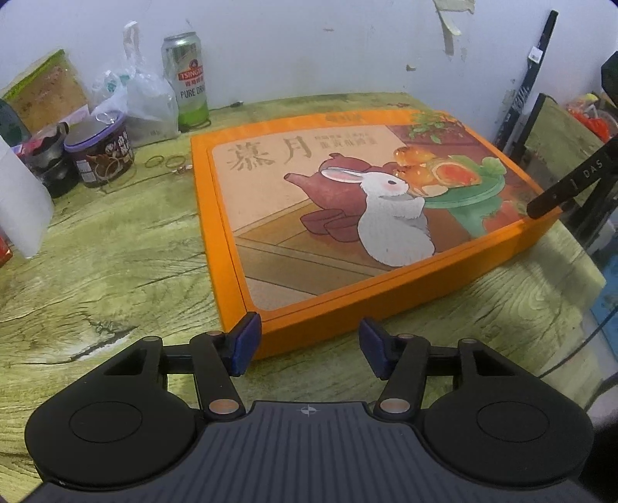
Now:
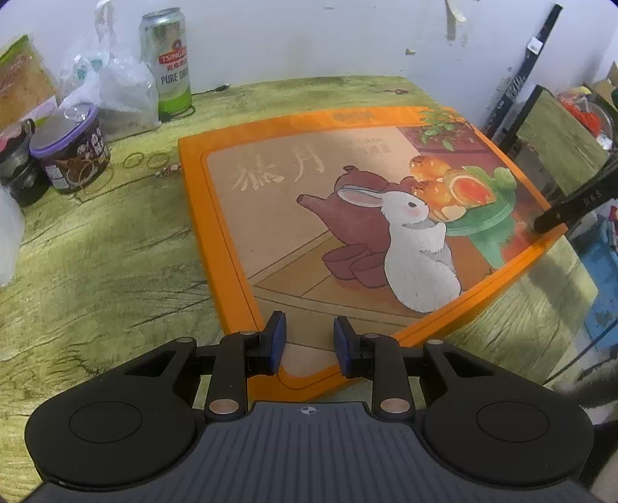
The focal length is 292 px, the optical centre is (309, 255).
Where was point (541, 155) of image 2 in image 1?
[549, 163]
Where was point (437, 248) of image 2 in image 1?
[413, 216]
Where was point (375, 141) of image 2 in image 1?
[362, 136]
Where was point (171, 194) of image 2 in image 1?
[184, 186]
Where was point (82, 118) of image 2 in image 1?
[111, 122]
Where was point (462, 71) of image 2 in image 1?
[465, 85]
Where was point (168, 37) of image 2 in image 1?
[186, 57]
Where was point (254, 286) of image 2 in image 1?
[237, 237]
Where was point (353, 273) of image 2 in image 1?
[326, 230]
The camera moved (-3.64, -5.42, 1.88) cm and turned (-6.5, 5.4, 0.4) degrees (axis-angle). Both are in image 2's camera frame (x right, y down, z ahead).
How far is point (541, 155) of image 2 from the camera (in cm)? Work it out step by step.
Match in image 1: (549, 163)
Lens distortion: too large to triangulate
Estimated depth ≈ 63.3 cm
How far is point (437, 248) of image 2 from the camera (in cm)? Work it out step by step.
Match in image 1: (413, 216)
Lens distortion: too large to triangulate
Estimated depth ≈ 21.2 cm
